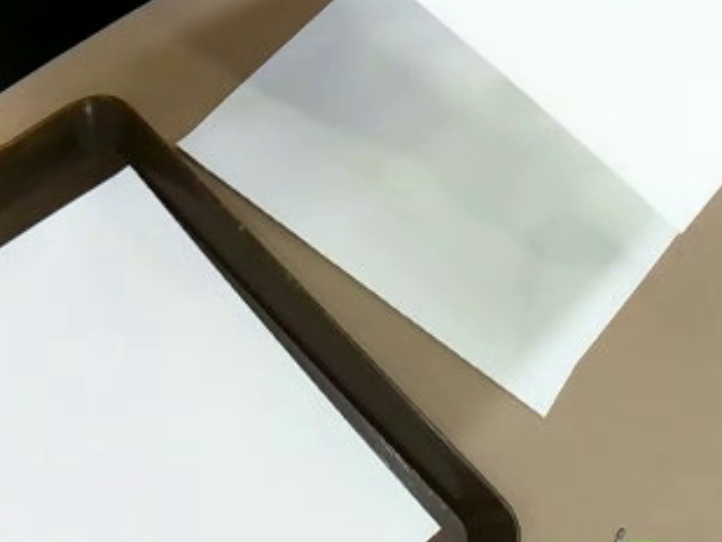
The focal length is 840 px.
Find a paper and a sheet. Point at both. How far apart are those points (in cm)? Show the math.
Paper: pixel (85, 393), depth ≈ 46.4 cm
Sheet: pixel (382, 139), depth ≈ 57.7 cm
Gap across the image ≈ 24.0 cm
Depth gap = 57.7 - 46.4 = 11.3 cm
Straight-line distance = √(gap across the image² + depth gap²) = √(24.0² + 11.3²) = 26.5 cm
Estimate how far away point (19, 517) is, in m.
0.430
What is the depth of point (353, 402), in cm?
49.3
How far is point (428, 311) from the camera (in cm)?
53.3
